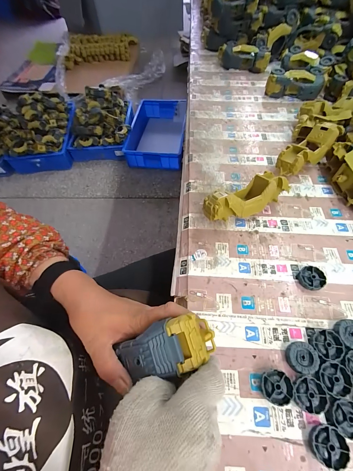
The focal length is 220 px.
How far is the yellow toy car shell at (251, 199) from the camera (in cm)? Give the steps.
Endpoints: (204, 215), (288, 181)
Actual size: about 17.1 cm
Apparent size = sqrt((288 - 204)^2 + (215 - 181)^2) = 91 px
Distance from the camera = focal length * actual size / apparent size = 220 * 17.1 / 91 = 41.3 cm
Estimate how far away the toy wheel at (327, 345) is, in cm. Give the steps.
Endpoints: (315, 330), (339, 359)
Actual size: about 5.1 cm
Apparent size = sqrt((339 - 315)^2 + (359 - 330)^2) = 38 px
Distance from the camera = focal length * actual size / apparent size = 220 * 5.1 / 38 = 29.5 cm
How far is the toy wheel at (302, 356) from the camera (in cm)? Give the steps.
Endpoints: (285, 358), (319, 358)
Actual size: about 4.6 cm
Apparent size = 319 - 285 = 34 px
Distance from the camera = focal length * actual size / apparent size = 220 * 4.6 / 34 = 29.8 cm
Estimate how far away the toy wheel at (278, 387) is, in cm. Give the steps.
Endpoints: (276, 369), (276, 405)
Actual size: about 4.6 cm
Apparent size = 405 - 369 = 36 px
Distance from the camera = focal length * actual size / apparent size = 220 * 4.6 / 36 = 28.1 cm
